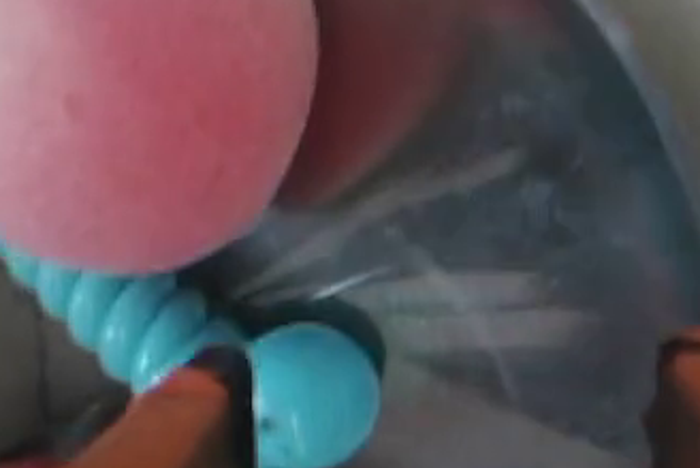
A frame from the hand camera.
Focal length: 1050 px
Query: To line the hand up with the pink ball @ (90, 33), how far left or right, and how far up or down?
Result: 6 centimetres to the left, 3 centimetres up
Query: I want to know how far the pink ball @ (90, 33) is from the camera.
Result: 16 centimetres
